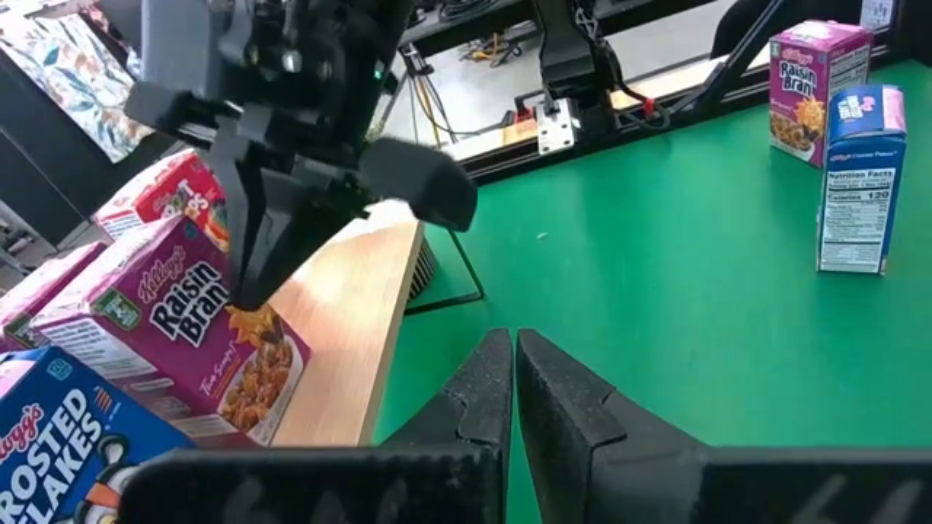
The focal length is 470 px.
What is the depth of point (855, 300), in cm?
35.4
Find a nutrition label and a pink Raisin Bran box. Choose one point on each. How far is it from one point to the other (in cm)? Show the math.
Nutrition label: pixel (859, 189), depth ~ 32.1 cm
Pink Raisin Bran box: pixel (206, 358), depth ~ 24.3 cm
Gap in the image plane ~ 41.7 cm
Depth gap = 32.1 - 24.3 = 7.8 cm
Straight-line distance = sqrt(gap in the image plane**2 + depth gap**2) = sqrt(41.7**2 + 7.8**2) = 42.4 cm
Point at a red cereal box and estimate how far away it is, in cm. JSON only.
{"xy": [176, 188], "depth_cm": 33.3}
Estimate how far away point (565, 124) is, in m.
0.697
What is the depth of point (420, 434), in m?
0.061
